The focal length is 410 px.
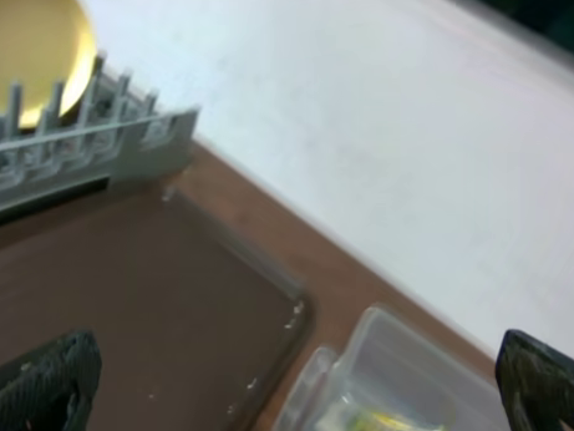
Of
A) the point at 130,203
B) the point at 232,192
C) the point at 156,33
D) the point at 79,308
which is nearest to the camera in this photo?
the point at 79,308

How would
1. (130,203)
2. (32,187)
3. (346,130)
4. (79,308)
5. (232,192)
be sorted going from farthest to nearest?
(232,192), (346,130), (130,203), (32,187), (79,308)

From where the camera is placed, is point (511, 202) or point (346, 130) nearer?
point (511, 202)

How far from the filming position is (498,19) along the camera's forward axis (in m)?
0.477

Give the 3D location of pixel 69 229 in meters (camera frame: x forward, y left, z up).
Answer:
(0.440, 0.237, -0.016)

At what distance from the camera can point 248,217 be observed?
61.3 cm

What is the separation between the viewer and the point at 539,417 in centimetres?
7.8

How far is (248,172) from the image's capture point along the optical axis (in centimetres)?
69.6

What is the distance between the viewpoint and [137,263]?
0.449 m

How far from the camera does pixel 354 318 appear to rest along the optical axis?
1.781 feet

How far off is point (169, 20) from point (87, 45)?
0.580 ft

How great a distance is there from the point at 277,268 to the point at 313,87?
0.271 metres

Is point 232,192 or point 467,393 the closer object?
point 467,393

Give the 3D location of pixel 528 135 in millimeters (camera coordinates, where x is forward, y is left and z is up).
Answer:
(498, -302, 100)

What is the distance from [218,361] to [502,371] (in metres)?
0.350

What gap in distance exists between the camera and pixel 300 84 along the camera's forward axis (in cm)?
60.5

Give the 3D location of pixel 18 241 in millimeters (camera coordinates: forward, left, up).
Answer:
(401, 266, -25)

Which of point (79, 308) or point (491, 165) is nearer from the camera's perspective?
point (79, 308)

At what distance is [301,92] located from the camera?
0.609m

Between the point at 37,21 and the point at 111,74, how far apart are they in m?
0.278

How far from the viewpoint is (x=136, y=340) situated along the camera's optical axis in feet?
1.243

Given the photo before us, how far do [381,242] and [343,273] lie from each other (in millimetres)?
81

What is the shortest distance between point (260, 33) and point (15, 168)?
0.389 meters
